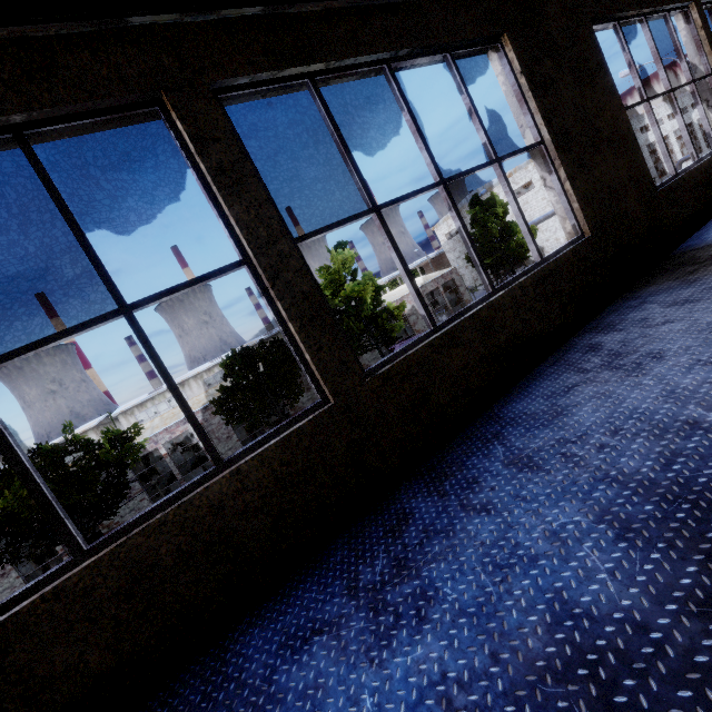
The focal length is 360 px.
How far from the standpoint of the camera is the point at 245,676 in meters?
1.98

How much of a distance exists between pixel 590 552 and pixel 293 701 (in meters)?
1.58

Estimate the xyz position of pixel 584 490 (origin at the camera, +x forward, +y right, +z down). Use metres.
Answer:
(2.02, 1.30, 0.76)

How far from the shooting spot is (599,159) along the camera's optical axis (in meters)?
4.82

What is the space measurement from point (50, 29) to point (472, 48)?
13.2 ft

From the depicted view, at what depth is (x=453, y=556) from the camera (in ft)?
6.70

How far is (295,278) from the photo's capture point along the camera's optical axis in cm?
287

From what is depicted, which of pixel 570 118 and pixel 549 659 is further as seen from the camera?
pixel 570 118

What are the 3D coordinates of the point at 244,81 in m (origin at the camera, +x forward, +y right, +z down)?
(2.92, -0.92, -2.25)

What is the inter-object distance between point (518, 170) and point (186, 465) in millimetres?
47433

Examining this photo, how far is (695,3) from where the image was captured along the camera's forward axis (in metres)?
6.63

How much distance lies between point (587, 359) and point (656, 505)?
2073mm

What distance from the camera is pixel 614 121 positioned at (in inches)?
200

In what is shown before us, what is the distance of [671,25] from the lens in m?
6.30

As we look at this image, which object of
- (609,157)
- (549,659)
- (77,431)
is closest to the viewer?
(549,659)

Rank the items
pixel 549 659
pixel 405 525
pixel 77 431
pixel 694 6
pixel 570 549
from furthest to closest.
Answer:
pixel 77 431 > pixel 694 6 > pixel 405 525 > pixel 570 549 > pixel 549 659

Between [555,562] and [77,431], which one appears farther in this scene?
[77,431]

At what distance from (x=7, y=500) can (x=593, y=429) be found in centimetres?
1782

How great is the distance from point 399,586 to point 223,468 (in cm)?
142

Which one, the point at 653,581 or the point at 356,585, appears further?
the point at 356,585

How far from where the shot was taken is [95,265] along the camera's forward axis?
2.37m

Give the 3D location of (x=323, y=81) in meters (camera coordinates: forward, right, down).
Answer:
(3.32, -0.31, -2.56)

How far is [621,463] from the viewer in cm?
207
